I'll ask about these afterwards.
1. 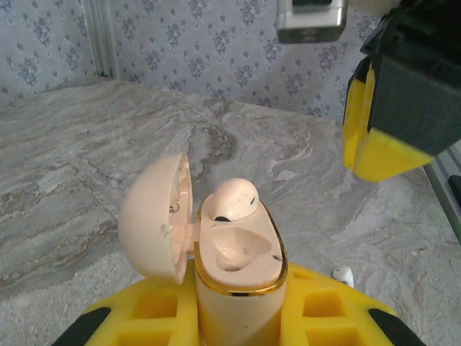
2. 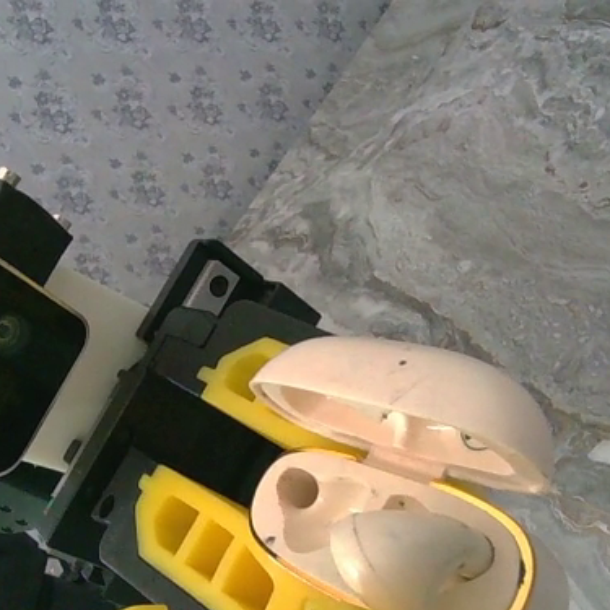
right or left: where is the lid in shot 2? Right
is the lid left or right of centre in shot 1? Left
